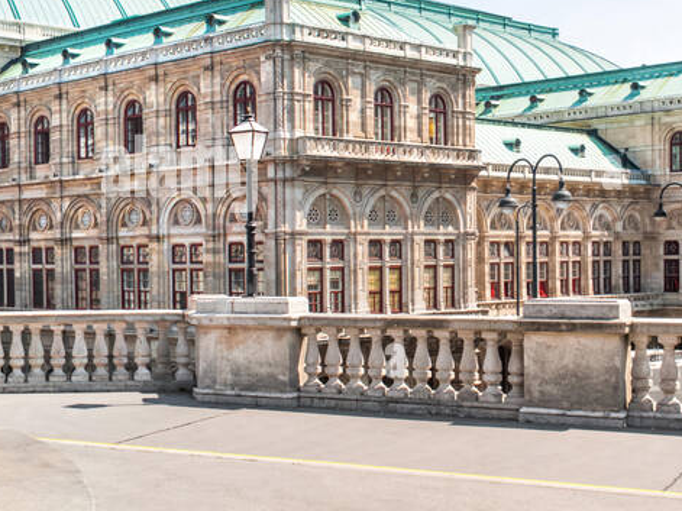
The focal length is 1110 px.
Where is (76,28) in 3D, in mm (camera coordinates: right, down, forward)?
(-14037, -12087, 57646)

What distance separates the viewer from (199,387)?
11899 millimetres

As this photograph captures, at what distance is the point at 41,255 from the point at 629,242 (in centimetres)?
3395

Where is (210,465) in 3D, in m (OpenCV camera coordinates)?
(-0.96, 1.55, 8.16)

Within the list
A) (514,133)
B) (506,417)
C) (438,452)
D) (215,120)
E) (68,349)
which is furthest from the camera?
(514,133)

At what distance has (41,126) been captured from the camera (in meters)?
49.5

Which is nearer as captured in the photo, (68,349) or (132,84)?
(68,349)

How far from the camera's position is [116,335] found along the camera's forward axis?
13.0m

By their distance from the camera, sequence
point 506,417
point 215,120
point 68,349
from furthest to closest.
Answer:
point 215,120, point 68,349, point 506,417

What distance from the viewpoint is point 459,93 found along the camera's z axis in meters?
49.0

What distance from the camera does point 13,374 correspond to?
12.6 meters

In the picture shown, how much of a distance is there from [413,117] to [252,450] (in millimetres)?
38902

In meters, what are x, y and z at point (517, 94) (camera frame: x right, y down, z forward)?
(11.15, -10.38, 74.03)

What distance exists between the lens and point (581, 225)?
62.6 meters

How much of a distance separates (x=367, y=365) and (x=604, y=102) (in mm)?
60410

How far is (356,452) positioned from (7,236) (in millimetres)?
44603

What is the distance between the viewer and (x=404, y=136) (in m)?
46.5

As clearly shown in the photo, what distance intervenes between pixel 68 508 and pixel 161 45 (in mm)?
40594

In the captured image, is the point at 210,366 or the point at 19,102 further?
the point at 19,102

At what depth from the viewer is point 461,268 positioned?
164ft

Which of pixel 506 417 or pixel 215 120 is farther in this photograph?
pixel 215 120

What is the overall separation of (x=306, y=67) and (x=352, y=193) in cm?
544

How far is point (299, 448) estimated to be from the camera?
9049mm
